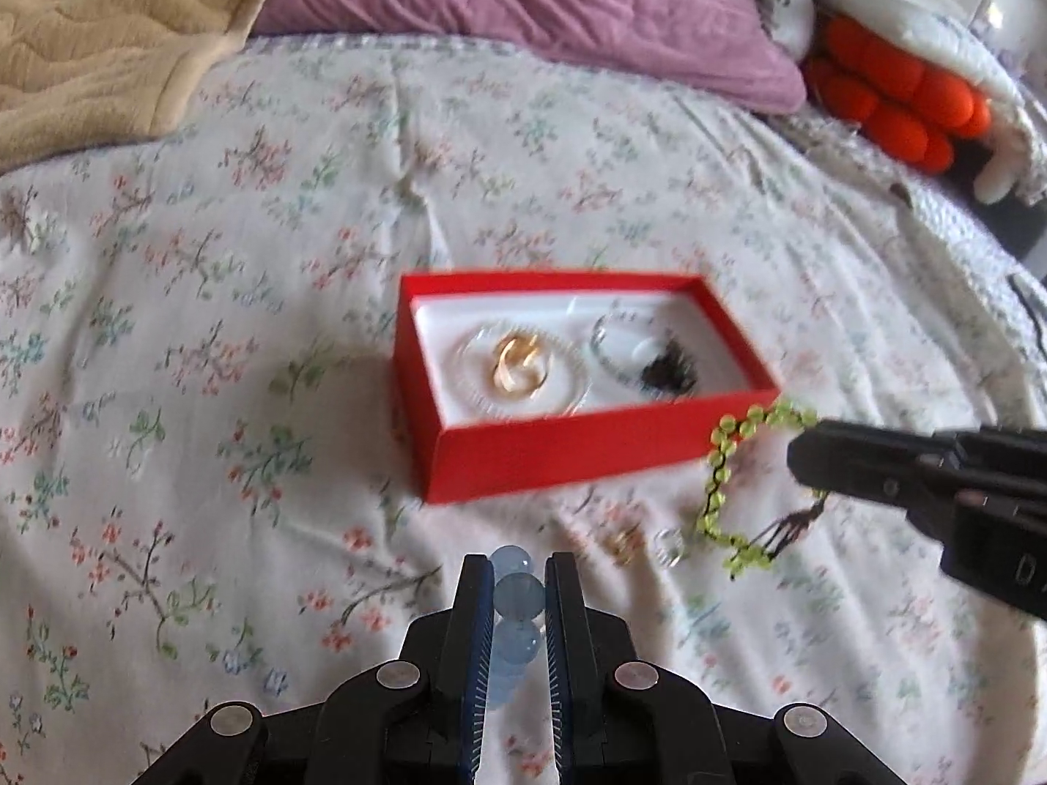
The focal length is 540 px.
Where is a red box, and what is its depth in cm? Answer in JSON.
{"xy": [494, 456], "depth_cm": 21.9}
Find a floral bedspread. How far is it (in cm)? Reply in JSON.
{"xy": [181, 516], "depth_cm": 19.9}
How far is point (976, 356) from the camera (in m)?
0.41
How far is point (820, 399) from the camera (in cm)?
34.3
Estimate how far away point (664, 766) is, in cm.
5.7
